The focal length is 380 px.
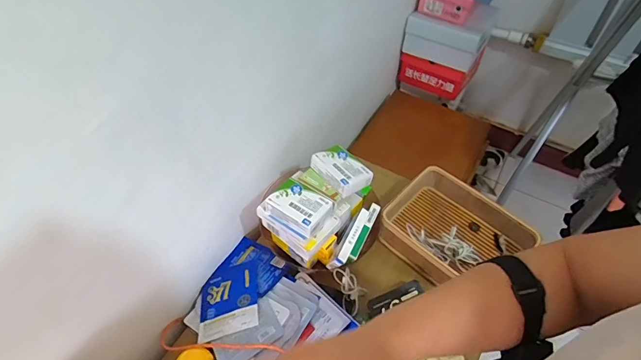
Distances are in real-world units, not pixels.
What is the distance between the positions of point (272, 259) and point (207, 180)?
21.5cm

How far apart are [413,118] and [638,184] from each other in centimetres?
71.1

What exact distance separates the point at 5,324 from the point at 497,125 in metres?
1.721

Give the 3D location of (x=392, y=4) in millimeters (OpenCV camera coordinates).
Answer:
(218, -529, 1133)

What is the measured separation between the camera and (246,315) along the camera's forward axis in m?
0.712

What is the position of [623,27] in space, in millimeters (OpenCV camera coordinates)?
(765, -384, 917)

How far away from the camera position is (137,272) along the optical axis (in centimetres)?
62.5

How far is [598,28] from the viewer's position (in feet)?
3.767

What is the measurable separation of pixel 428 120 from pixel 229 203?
81.8 cm

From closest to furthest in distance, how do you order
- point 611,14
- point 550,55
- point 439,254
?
1. point 439,254
2. point 611,14
3. point 550,55

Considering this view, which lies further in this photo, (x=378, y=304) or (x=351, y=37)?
(x=351, y=37)

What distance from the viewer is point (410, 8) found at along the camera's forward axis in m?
1.182

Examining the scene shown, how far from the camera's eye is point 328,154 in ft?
2.459

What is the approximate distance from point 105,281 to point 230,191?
0.275 meters

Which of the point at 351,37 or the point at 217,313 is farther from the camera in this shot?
the point at 351,37

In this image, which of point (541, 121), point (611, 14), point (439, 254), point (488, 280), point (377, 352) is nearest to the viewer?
point (377, 352)

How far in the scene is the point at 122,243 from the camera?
1.877ft

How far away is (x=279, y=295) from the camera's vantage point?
2.397ft

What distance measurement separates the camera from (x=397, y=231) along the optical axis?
2.560ft

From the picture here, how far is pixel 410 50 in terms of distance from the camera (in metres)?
1.258

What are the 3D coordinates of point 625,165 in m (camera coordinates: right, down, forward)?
(0.624, -0.028, 0.750)

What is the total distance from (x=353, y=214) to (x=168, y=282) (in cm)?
36.2

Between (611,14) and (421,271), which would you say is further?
(611,14)
